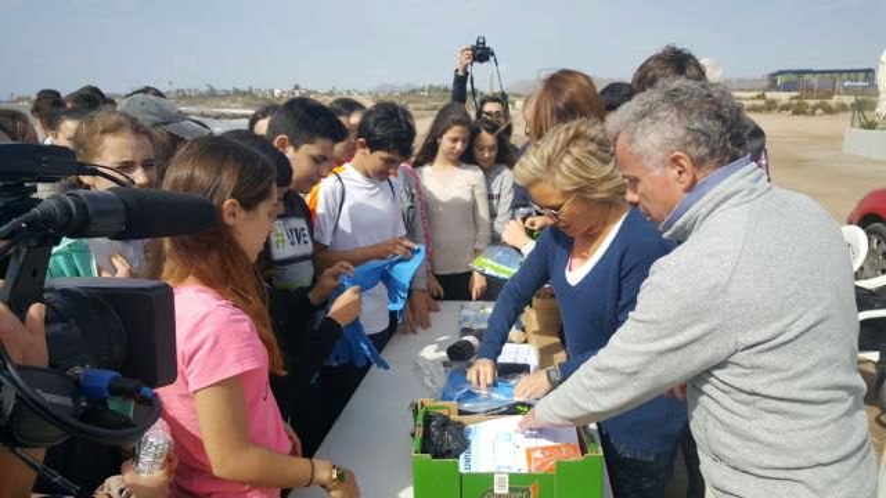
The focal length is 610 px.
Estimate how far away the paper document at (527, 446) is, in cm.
148.3
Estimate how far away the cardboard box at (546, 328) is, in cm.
247.3
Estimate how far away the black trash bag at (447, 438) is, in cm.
149.6
